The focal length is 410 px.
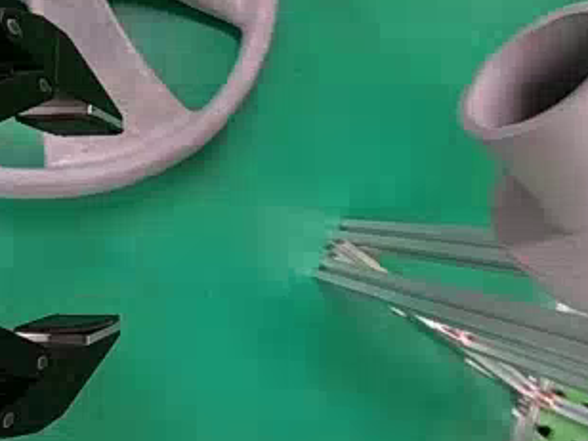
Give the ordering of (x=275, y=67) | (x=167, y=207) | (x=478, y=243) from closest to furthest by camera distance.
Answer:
(x=478, y=243) < (x=167, y=207) < (x=275, y=67)

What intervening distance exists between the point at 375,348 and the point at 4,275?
0.327 m

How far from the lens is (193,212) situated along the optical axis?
1.045 ft

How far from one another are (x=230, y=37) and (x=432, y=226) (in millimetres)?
212

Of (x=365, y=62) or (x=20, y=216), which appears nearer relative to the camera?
(x=20, y=216)

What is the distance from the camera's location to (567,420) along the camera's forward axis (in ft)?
1.764

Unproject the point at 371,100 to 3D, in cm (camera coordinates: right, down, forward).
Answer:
(7.5, -11.6, 39.8)

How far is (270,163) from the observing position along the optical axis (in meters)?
0.348

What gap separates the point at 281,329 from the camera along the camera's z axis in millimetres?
364

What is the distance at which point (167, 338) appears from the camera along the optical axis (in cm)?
31.4

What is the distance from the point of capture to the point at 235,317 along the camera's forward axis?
341 mm

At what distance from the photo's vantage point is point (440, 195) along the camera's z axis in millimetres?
457

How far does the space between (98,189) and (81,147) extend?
33 millimetres

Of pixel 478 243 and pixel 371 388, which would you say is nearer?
pixel 478 243

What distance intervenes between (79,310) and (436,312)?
23.9cm

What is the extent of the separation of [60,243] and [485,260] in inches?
10.91

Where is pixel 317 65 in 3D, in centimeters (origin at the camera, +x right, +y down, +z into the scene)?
(2.1, -13.7, 36.5)

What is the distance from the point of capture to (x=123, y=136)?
273 mm

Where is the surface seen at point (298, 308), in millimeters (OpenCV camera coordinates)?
(4, 79, 371)

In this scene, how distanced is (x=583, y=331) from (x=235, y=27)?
0.304m

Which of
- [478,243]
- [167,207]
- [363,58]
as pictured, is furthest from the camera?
[363,58]

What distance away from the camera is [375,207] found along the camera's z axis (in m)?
0.408

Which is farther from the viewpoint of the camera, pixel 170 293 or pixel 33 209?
pixel 170 293
